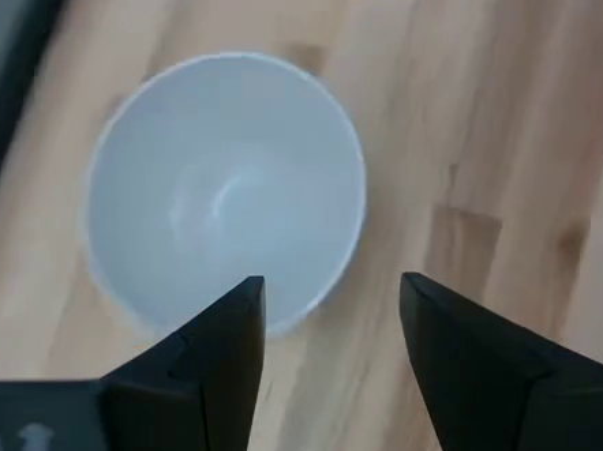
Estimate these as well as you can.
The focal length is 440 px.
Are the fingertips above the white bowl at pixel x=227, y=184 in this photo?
no
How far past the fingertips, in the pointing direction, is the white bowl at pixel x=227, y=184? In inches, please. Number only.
7
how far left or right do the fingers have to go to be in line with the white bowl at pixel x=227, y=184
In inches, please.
2 left
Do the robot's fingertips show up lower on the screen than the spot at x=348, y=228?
yes
